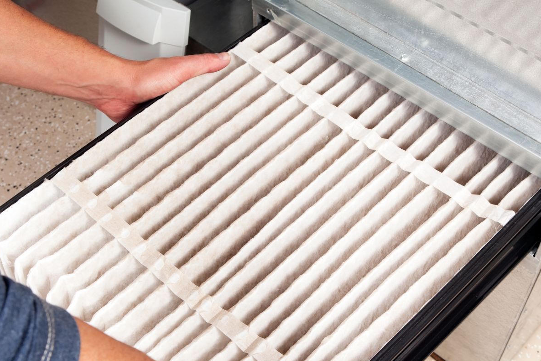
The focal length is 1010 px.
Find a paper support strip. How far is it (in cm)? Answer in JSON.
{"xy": [373, 139], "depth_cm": 109.2}
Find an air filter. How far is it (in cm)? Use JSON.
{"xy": [263, 222], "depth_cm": 104.7}
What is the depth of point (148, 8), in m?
1.222
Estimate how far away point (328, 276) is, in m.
1.012
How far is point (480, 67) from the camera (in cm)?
105.2
